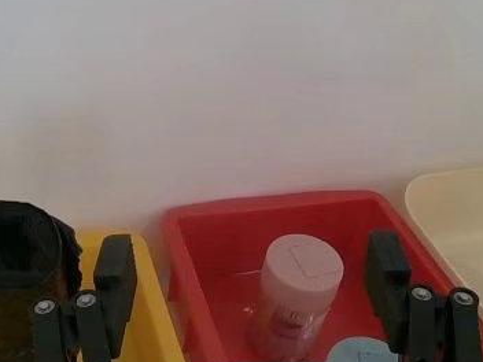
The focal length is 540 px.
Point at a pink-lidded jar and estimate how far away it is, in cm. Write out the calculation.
Position in the image: (301, 274)
Endpoints: (261, 290), (329, 309)
Size in the image = √((329 - 261)² + (309 - 290)²) = 71 px
Physical size ≈ 4.5 cm
Depth = focal length × physical size / size in the image = 540 × 4.5 / 71 = 34.2 cm
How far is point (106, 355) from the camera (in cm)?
14.2
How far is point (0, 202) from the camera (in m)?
0.231
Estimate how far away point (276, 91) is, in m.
0.362
